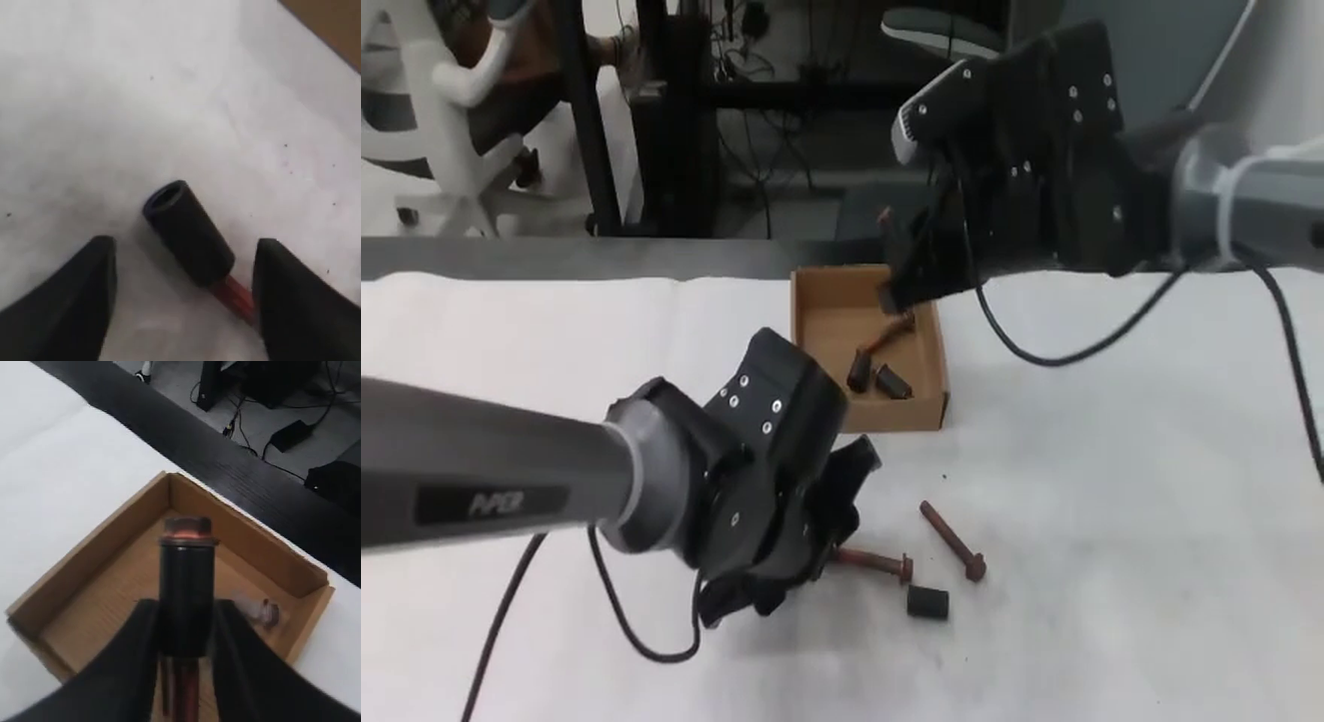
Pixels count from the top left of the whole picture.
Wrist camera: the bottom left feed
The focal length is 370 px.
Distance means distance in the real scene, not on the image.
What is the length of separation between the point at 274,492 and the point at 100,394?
220mm

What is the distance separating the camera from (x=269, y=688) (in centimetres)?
7.2

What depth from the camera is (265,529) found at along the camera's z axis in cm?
29.3

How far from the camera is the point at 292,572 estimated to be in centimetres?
29.3

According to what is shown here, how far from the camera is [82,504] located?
332mm

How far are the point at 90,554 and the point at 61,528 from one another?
5.6 cm

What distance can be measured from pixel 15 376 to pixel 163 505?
235 mm

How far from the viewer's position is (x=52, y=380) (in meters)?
0.408

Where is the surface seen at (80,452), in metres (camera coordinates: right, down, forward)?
(-0.098, -0.087, 0.361)

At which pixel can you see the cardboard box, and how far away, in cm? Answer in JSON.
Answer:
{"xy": [96, 563], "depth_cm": 29.5}

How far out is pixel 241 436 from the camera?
4.692 ft

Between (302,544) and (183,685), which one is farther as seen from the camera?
(302,544)

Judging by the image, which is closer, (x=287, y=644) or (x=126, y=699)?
(x=126, y=699)

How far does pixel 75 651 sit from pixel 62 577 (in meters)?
0.054

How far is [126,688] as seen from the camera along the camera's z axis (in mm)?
72

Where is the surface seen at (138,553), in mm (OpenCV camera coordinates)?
(-36, 10, 316)

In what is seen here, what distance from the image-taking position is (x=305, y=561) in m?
0.283
